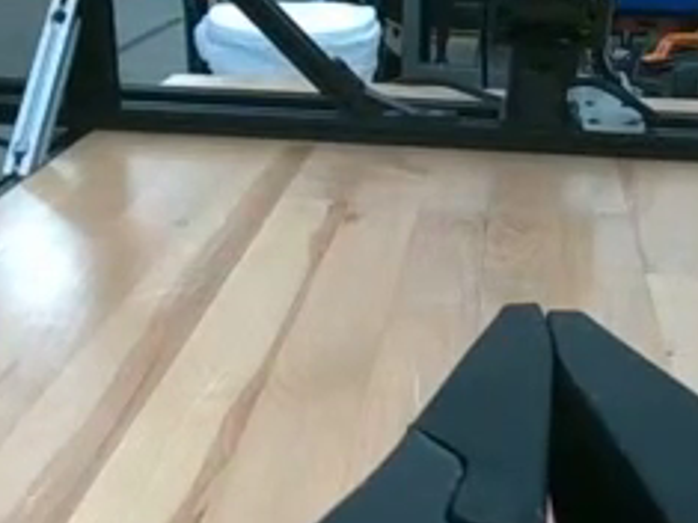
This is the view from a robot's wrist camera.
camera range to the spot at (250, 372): 459 mm.
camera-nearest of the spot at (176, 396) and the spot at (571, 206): The spot at (176, 396).
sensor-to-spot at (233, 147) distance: 768 mm.
